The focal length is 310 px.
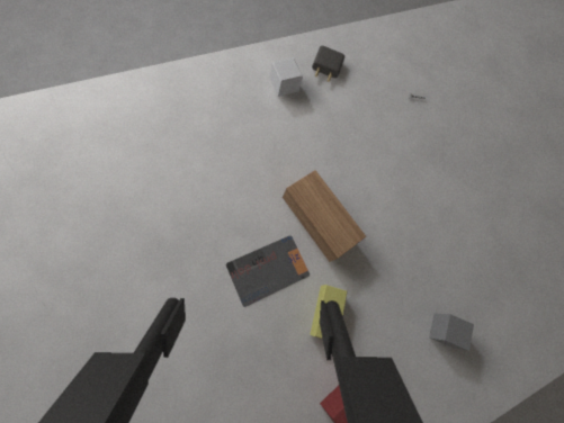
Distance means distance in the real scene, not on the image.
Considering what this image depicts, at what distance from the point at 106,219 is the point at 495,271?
487 mm

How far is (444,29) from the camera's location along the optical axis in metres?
0.520

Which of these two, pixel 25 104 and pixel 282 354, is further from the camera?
pixel 25 104

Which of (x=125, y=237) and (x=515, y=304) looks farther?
(x=515, y=304)

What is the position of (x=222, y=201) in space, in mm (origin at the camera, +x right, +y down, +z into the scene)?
(-73, -12, 373)

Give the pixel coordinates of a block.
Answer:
[323, 216]

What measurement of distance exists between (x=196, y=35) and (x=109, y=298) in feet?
4.172

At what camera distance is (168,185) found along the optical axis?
369mm

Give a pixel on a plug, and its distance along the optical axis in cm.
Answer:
(328, 62), 44.0 cm

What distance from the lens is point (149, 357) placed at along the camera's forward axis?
105mm

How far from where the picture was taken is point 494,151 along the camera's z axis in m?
0.460

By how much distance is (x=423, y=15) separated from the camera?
0.523m

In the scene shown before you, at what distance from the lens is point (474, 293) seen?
1.273ft

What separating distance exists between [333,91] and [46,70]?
1.213 m

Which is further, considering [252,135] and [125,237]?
[252,135]

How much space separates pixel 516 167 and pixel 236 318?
0.455 m

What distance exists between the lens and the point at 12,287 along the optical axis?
31.3 centimetres

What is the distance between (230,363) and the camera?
1.058 ft

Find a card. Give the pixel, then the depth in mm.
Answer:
[267,270], 356 mm

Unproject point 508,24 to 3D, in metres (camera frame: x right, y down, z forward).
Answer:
(0.404, -0.335, 0.549)
